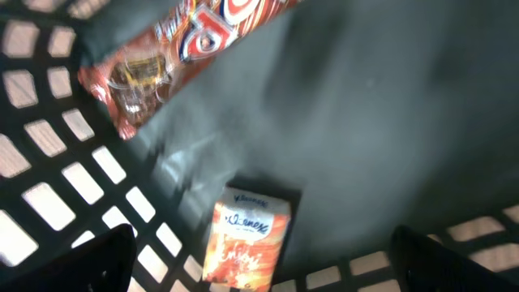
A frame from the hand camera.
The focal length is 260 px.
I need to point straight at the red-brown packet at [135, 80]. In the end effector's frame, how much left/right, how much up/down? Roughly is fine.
It's 8 cm to the left and 4 cm up.
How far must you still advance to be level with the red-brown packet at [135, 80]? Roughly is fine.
About 10 cm along the axis.
